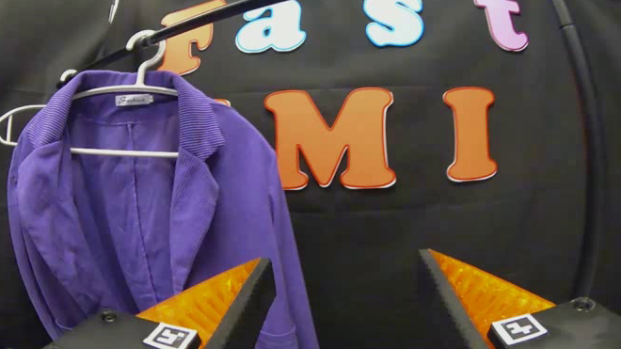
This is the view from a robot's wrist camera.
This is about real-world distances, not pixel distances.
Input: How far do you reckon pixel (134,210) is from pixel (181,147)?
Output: Roughly 14.2 centimetres
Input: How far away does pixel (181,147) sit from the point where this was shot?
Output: Roughly 38.5 centimetres
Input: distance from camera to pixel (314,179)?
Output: Roughly 88.5 centimetres
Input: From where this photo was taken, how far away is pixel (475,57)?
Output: Roughly 81.8 centimetres
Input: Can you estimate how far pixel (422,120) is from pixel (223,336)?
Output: Roughly 88.3 centimetres
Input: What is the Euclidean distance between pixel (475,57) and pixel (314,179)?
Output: Roughly 69.8 centimetres
